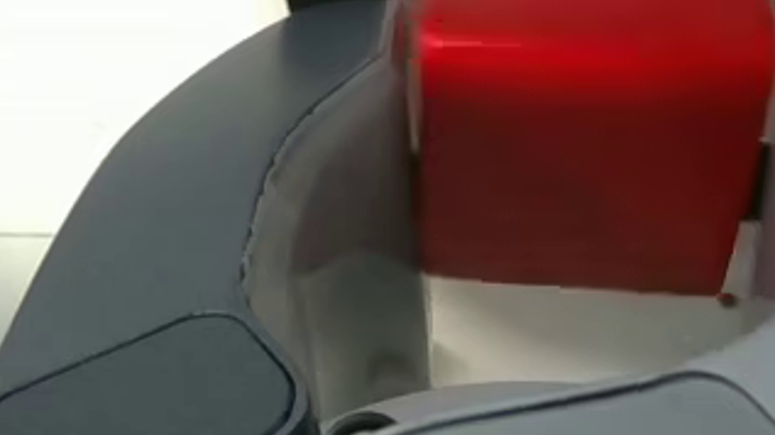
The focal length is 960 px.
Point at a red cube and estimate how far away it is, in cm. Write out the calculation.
Location: (595, 23)
Edges: (419, 83), (769, 95)
Span in pixels = √((769 - 419)² + (95 - 83)²) = 350 px
Actual span ≈ 3.9 cm
Depth = focal length × actual span / span in pixels = 960 × 3.9 / 350 = 10.7 cm
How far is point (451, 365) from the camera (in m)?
0.203
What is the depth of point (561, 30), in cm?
11.0
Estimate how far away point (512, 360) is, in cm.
19.9
